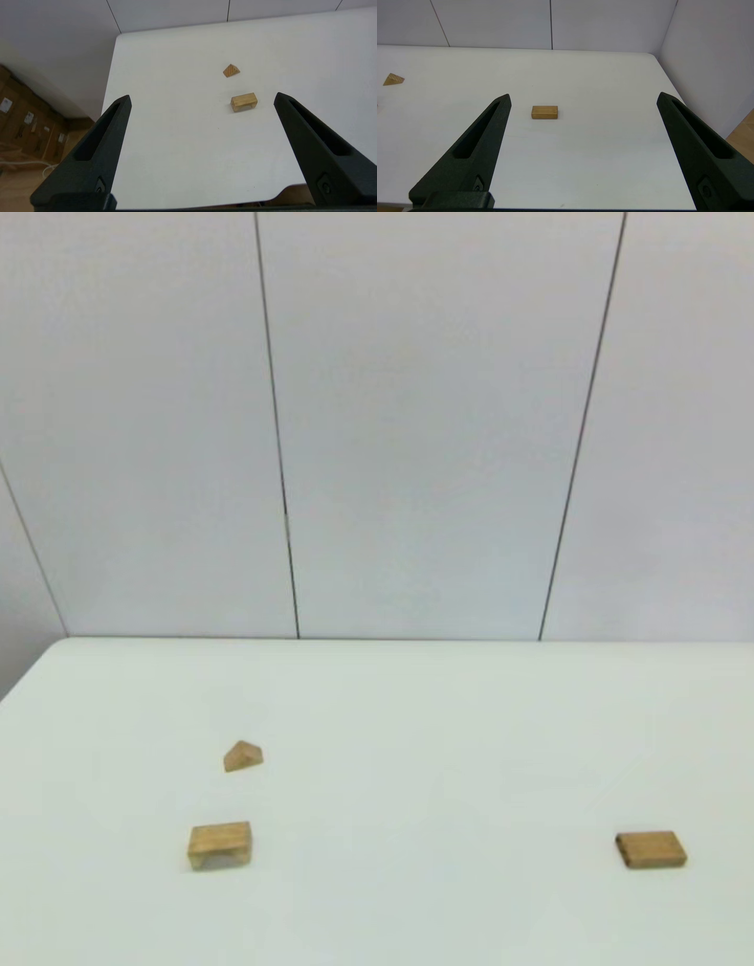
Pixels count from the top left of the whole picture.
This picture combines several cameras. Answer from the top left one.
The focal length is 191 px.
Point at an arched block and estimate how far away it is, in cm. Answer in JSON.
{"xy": [244, 101], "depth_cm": 48.0}
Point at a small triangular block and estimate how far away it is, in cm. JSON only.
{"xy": [230, 70], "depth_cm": 56.2}
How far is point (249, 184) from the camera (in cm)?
40.8
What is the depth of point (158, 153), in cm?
45.5
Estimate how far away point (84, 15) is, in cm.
63.7
